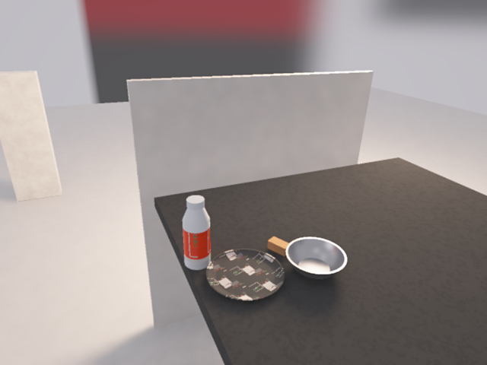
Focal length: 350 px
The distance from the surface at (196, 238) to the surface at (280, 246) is 17 cm.
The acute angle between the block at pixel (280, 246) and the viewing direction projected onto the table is 51°.
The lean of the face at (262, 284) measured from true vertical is 90°.
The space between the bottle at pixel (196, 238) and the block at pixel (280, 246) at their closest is 12 cm.
